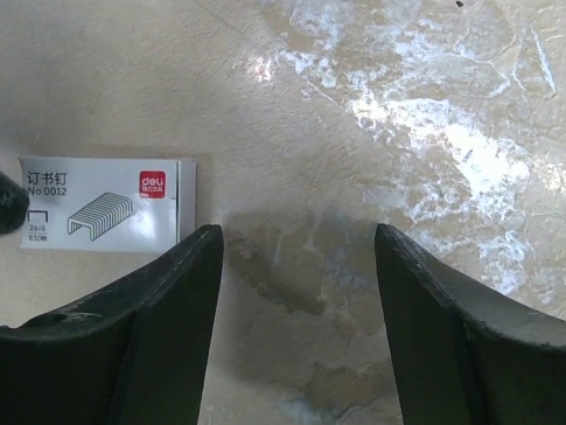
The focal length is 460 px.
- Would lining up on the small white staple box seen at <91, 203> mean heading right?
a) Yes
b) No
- b) No
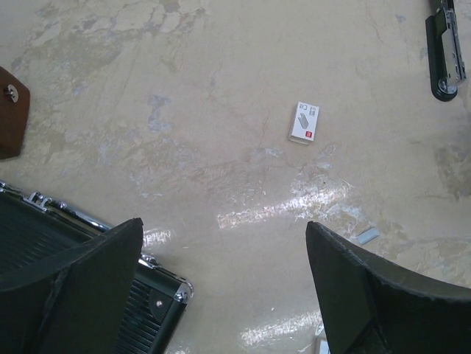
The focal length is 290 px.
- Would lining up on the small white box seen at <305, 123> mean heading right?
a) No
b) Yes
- b) Yes
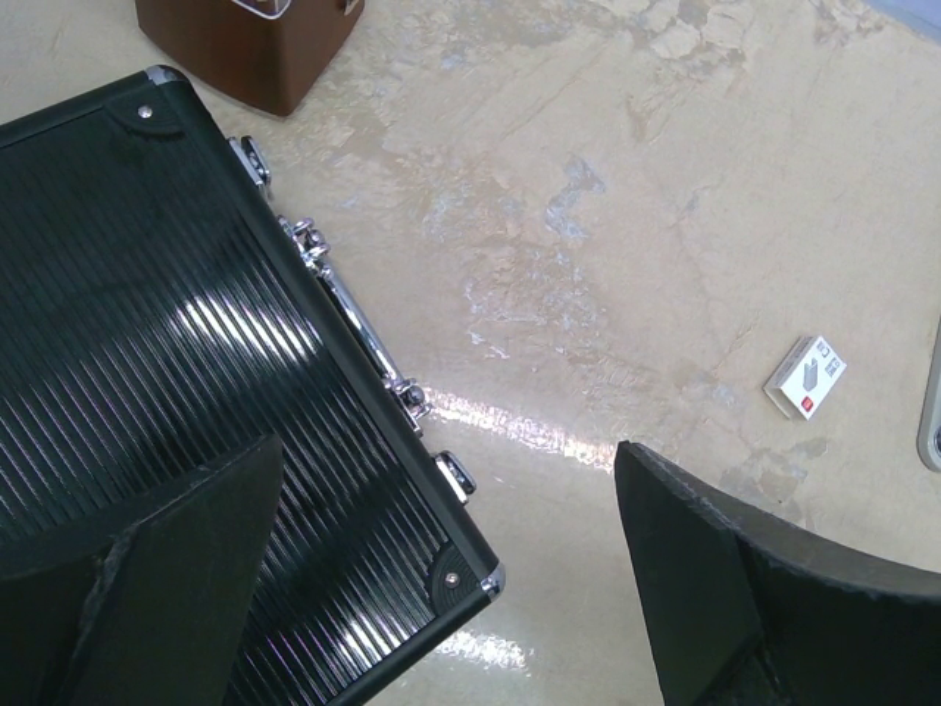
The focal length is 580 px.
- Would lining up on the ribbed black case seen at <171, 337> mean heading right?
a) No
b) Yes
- a) No
